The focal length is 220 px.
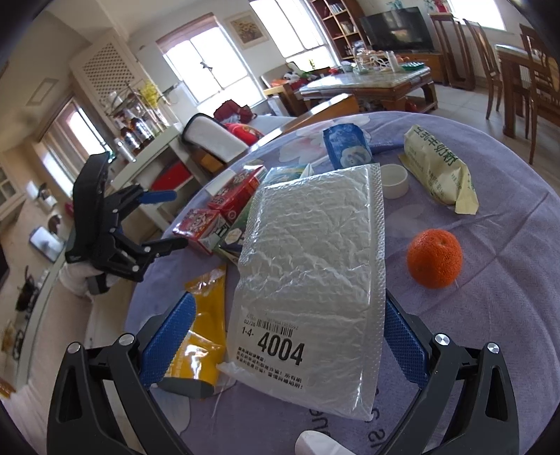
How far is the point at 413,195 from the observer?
0.193 metres

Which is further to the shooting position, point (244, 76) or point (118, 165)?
point (244, 76)

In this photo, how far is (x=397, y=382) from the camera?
0.097 metres

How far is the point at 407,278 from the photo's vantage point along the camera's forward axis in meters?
0.144

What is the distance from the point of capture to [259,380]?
0.367 ft

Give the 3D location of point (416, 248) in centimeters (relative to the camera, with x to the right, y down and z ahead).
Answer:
(9.3, 1.4, 12.7)

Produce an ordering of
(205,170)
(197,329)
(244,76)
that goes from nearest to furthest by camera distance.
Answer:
(197,329) → (205,170) → (244,76)

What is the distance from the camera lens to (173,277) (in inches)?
11.27

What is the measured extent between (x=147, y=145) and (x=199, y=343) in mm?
1155

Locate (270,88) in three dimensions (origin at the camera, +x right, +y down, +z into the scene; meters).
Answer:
(-0.154, -2.248, 2.993)

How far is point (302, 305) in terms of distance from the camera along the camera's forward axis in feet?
0.386

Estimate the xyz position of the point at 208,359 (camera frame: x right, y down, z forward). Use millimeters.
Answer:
(-61, 111, 153)

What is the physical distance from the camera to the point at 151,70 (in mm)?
1934

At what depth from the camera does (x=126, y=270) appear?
171 mm

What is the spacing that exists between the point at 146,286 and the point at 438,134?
506mm

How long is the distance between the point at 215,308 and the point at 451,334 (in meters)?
0.206

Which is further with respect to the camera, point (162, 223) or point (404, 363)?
point (162, 223)

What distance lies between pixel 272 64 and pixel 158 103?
2437 mm

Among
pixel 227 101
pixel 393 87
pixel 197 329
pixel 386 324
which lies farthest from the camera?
pixel 227 101

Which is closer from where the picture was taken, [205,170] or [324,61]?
[205,170]

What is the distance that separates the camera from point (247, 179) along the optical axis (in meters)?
0.295

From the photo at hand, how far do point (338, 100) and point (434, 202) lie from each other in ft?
3.513

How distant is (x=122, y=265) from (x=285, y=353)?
0.177 m
